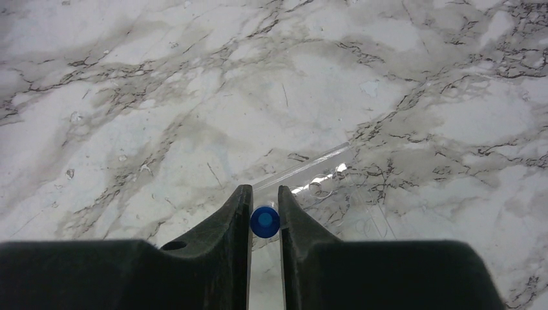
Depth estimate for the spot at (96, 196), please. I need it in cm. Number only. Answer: 20.9
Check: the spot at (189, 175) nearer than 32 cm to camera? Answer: yes
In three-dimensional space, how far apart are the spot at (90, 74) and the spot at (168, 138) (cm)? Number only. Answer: 8.8
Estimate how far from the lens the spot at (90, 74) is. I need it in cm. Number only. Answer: 22.9
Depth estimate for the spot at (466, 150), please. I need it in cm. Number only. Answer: 21.4
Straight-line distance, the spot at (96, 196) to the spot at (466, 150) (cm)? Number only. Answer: 28.4
